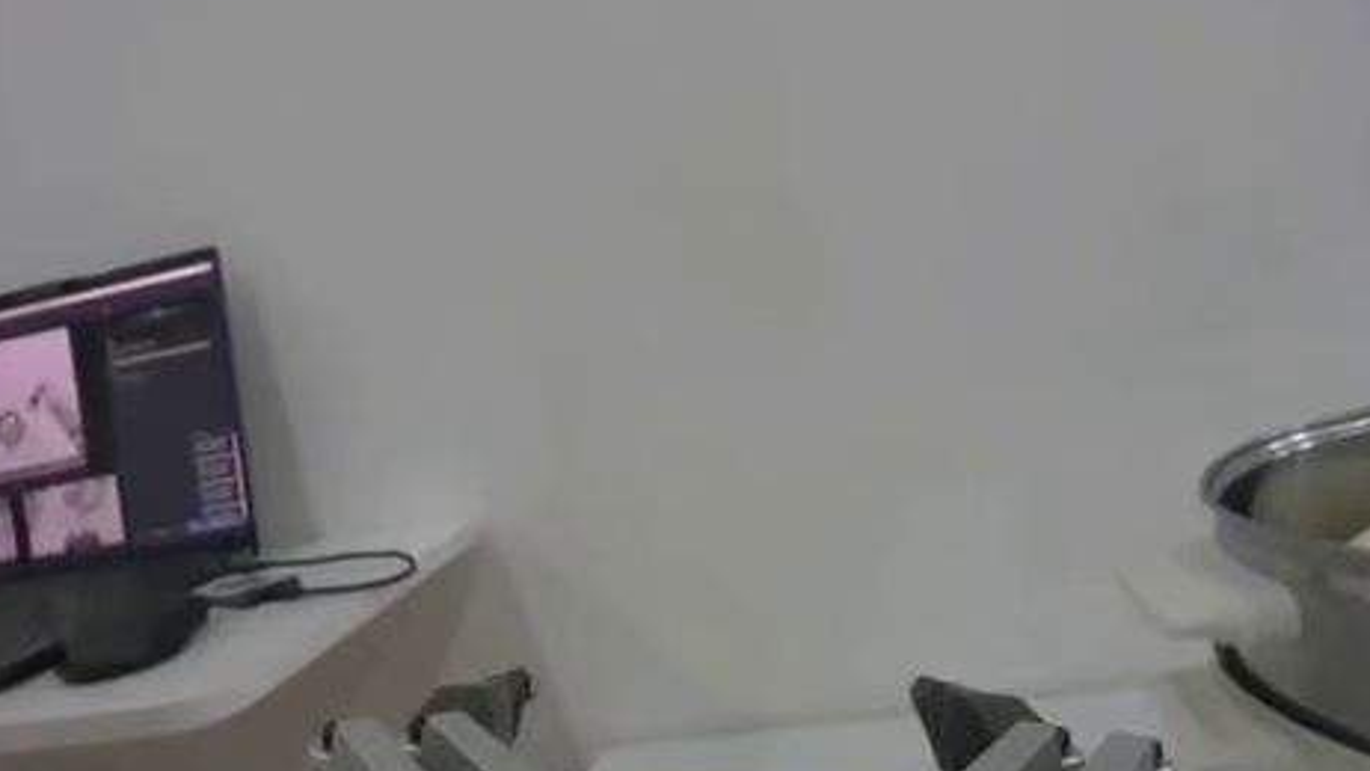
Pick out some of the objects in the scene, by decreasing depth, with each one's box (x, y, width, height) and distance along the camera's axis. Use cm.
- black cable: [196, 549, 222, 59]; 64.8 cm
- black computer mouse: [56, 593, 155, 92]; 54.1 cm

